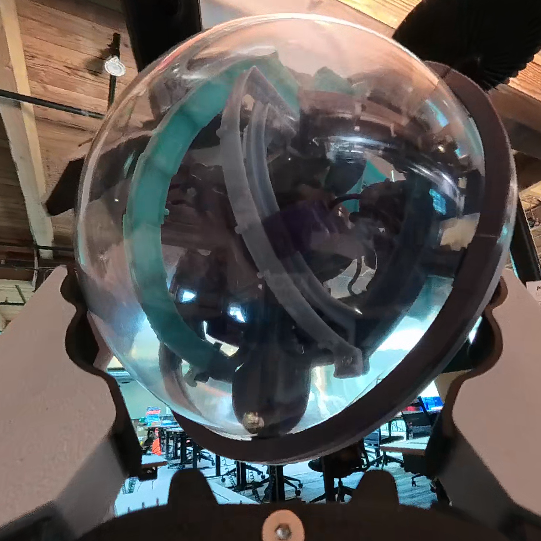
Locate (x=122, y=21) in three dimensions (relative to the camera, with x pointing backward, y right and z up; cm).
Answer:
(-243.9, -94.3, 159.1)

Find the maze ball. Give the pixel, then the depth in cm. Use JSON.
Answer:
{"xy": [318, 172], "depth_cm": 10.0}

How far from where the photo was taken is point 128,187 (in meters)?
0.107

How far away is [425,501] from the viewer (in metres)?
3.776

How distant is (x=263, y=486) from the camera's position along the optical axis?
11.302ft

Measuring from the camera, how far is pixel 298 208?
97mm

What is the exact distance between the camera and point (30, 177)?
11.328ft

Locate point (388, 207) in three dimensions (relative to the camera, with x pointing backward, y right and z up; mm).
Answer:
(-98, 32, 17)

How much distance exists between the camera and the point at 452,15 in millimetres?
854

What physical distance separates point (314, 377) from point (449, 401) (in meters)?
0.034

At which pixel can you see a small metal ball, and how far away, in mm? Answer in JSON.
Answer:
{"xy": [251, 417], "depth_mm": 99}

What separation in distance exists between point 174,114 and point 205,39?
0.028 meters

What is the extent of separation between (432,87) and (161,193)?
8.4 cm

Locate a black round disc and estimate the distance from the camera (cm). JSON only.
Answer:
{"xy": [485, 15], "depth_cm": 85.3}

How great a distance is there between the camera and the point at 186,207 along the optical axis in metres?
0.102

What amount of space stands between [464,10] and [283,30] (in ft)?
3.283

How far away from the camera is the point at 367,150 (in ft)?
0.332
